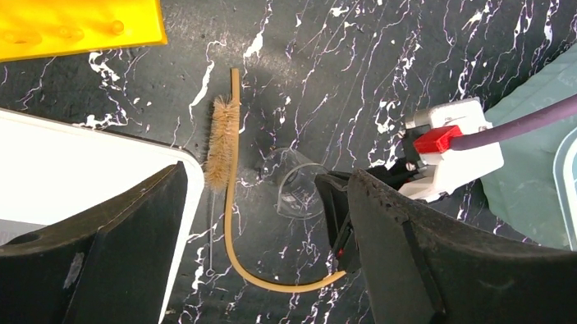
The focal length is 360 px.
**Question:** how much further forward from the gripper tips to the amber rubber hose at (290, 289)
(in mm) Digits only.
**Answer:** 48

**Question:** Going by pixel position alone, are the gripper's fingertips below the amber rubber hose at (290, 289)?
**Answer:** no

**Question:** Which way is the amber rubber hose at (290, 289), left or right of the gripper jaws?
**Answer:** right

